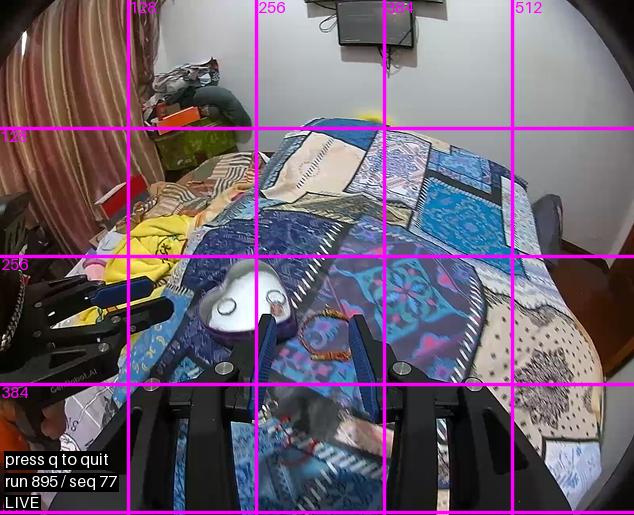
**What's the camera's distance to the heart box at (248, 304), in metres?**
About 0.247 meters.

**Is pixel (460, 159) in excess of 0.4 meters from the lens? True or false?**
true

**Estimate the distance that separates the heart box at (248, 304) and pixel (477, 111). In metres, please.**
Roughly 1.414 meters in a straight line.

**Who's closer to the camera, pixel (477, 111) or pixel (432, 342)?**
It looks like pixel (432, 342) is nearer.

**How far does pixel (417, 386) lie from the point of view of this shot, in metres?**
The camera is 0.067 meters from pixel (417, 386).

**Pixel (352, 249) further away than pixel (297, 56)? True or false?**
false

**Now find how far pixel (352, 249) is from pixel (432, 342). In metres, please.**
It's about 0.147 meters.

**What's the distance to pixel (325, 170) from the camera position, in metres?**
Looks like 0.584 meters.

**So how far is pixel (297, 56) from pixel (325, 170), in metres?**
1.103 meters

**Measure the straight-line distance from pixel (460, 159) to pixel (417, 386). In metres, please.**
About 0.717 meters.

